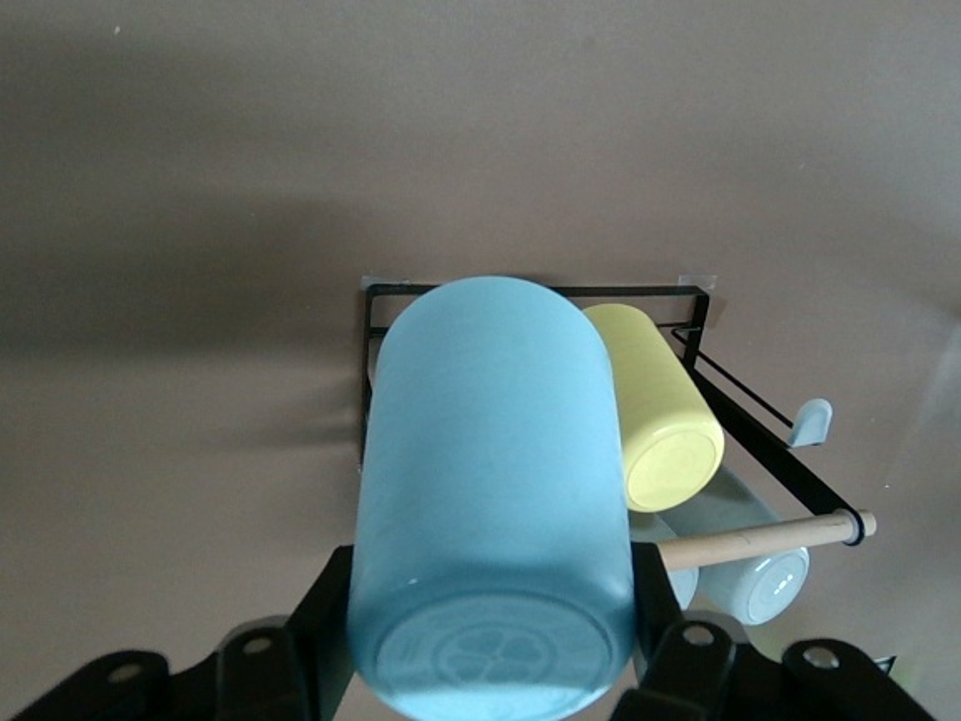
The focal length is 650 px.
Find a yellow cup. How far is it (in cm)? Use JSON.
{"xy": [673, 436], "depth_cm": 26.5}
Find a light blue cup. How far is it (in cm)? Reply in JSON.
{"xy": [491, 603], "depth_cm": 11.2}
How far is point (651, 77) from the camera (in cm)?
38.1
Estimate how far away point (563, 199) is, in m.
0.39
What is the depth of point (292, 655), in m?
0.11
